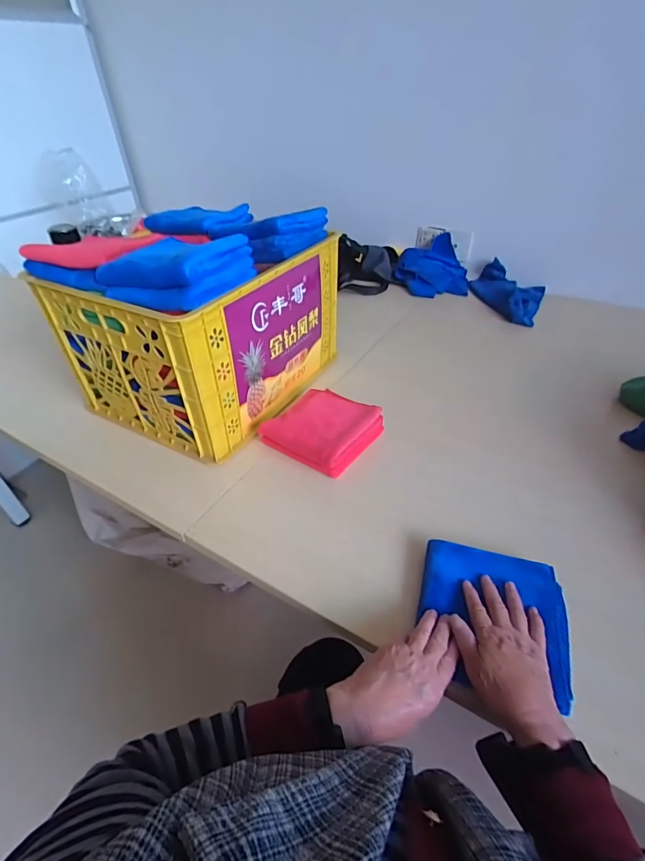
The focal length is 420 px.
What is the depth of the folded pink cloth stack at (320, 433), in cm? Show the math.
Endpoints: (263, 422), (350, 465)
Actual span ≈ 18.2 cm
Span in the image = sqrt((350 - 263)^2 + (465 - 422)^2) = 97 px
Distance = focal length * actual span / span in the image = 420 * 18.2 / 97 = 78.8 cm
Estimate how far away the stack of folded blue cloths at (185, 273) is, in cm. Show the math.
Endpoints: (103, 294), (248, 241)
Actual span ≈ 23.9 cm
Span in the image = sqrt((248 - 103)^2 + (294 - 241)^2) = 154 px
Distance = focal length * actual span / span in the image = 420 * 23.9 / 154 = 65.2 cm
